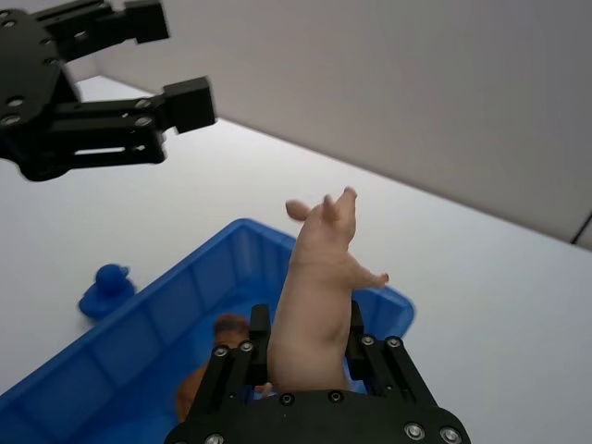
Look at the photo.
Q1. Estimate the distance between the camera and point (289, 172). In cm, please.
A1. 53.4

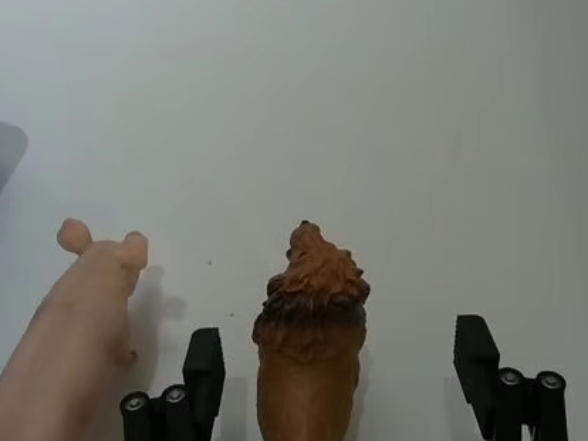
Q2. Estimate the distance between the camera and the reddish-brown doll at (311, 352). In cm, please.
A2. 16.2

